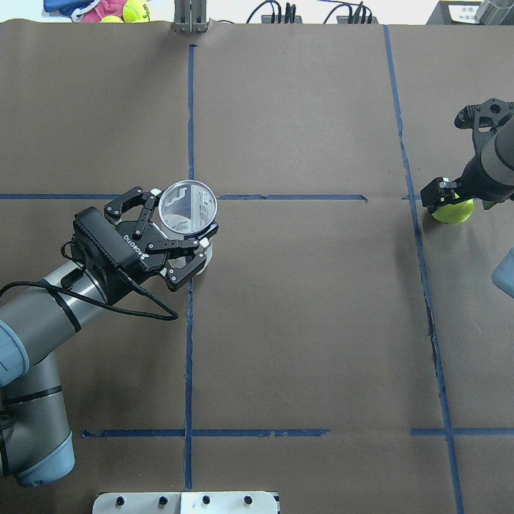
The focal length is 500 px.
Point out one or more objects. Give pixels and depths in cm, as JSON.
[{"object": "yellow tennis ball", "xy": [455, 213], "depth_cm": 83.4}, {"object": "white tennis ball can", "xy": [186, 207], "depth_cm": 74.2}, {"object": "aluminium frame post", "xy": [189, 15], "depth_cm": 99.0}, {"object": "pink and blue toy pile", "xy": [80, 11], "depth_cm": 116.3}, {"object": "yellow ball among toys", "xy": [134, 11], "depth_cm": 111.3}]
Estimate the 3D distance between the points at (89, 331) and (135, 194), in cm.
27.0
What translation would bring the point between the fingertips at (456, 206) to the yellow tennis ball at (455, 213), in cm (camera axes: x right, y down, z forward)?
-1.0, 1.3, -1.5
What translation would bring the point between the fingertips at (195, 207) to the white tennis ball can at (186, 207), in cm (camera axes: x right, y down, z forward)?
-1.5, -0.6, 6.5
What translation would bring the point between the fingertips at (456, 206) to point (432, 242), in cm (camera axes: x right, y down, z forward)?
-3.2, 6.0, 1.8
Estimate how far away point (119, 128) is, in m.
0.945
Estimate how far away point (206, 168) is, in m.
0.922
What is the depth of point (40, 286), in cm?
56.6
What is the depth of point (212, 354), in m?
0.797
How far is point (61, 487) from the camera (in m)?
0.728
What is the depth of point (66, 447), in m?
0.633
